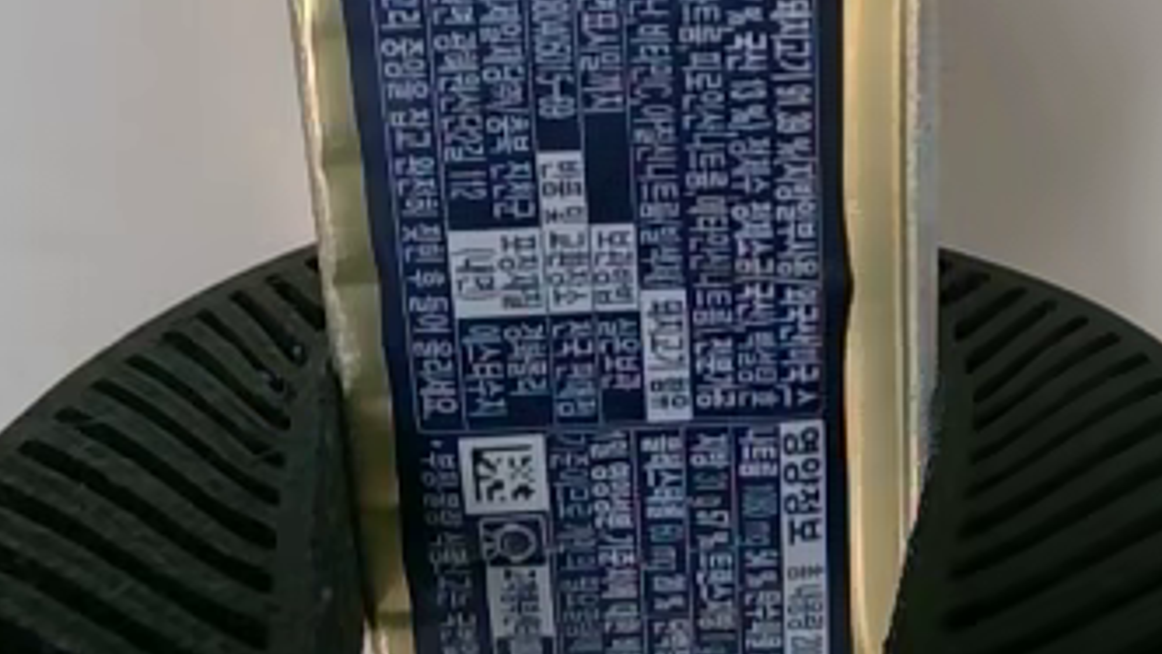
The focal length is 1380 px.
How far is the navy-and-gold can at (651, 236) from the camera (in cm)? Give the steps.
Actual size ~ 4.5 cm
Edge pixels: (322, 268), (928, 211)
Size in pixels = sqrt((928 - 322)**2 + (268 - 211)**2) = 609 px
Depth = focal length * actual size / size in pixels = 1380 * 4.5 / 609 = 10.2 cm
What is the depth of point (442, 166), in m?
0.100
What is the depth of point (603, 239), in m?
0.101
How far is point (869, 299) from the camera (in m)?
0.103
